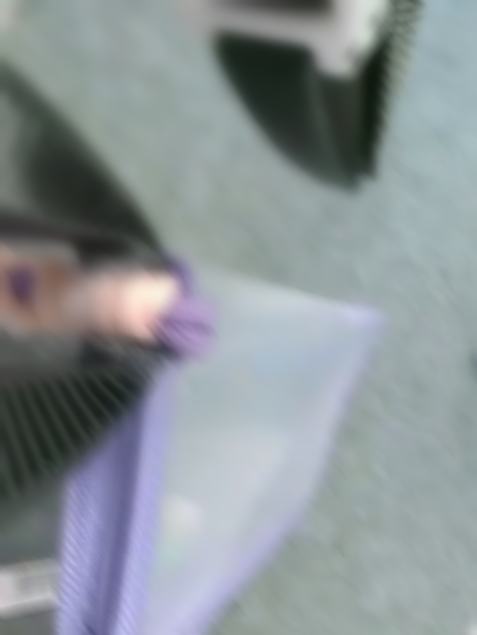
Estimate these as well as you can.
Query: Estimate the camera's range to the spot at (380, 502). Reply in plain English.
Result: About 384 mm.
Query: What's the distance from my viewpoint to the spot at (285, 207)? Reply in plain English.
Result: Depth: 348 mm.
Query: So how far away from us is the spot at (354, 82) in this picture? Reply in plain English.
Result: Depth: 150 mm.
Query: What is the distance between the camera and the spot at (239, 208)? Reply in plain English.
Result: It's 326 mm away.
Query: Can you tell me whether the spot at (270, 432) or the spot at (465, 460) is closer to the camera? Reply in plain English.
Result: The spot at (270, 432) sits closer.
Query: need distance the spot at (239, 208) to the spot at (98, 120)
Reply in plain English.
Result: Looks like 89 mm.
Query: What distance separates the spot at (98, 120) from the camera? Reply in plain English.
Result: It's about 276 mm away.
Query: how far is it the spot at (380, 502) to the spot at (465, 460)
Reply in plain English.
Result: My estimate is 109 mm.
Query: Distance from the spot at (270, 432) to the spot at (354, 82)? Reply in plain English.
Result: Best guess: 200 mm.
